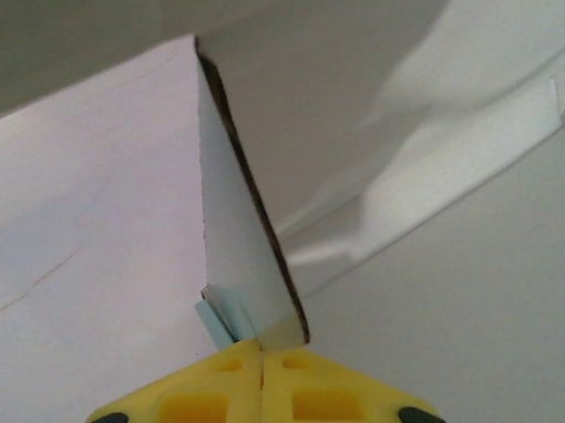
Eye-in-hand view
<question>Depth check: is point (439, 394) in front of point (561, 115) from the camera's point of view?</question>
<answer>yes</answer>
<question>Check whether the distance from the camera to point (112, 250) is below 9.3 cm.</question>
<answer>no</answer>
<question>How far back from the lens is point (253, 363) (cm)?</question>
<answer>8.0</answer>
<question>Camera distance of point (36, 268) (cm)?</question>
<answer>23.3</answer>
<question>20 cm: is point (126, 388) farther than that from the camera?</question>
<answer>no</answer>
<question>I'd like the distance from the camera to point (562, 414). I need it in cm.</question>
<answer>13.3</answer>
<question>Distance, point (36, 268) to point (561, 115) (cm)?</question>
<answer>28.7</answer>
